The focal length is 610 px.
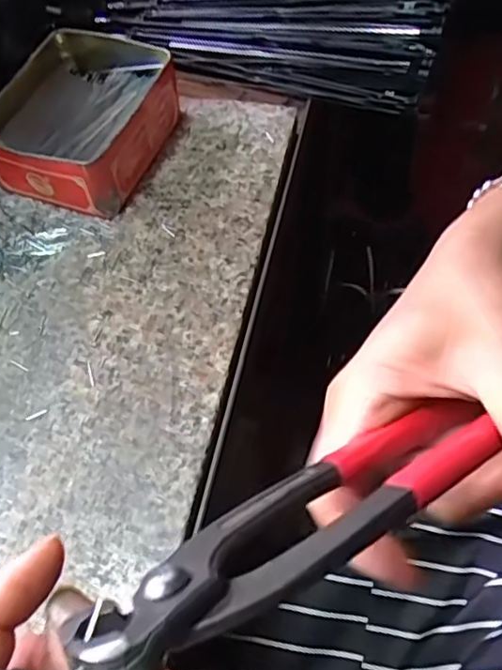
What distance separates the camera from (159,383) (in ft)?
1.12

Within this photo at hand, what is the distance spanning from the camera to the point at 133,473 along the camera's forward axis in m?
0.32

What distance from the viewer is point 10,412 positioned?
0.34 metres

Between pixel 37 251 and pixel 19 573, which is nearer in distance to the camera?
pixel 19 573

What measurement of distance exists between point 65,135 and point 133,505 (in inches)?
10.13

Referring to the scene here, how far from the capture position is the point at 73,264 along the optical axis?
38.9 centimetres

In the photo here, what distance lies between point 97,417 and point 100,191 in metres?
0.15

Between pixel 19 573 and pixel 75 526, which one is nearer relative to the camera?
pixel 19 573

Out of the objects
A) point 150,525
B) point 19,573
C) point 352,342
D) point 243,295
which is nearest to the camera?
point 19,573

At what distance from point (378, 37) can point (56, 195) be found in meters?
0.26

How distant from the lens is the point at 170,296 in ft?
1.22

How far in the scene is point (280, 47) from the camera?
462 millimetres

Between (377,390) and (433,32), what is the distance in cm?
35.0

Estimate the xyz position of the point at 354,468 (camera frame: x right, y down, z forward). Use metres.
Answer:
(0.032, 0.041, 0.188)

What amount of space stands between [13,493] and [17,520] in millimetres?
15

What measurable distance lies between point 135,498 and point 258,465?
81.1 centimetres

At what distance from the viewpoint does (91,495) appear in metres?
0.31

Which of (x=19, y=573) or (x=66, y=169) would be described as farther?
(x=66, y=169)

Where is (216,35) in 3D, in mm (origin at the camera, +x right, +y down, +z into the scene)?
(-27, -235, 484)

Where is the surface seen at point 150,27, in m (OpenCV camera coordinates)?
(-0.084, -0.255, 0.513)

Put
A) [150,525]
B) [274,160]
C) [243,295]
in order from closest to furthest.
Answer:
[150,525] → [243,295] → [274,160]

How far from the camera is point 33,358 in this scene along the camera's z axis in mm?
353

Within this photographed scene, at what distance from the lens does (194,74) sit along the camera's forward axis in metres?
0.50
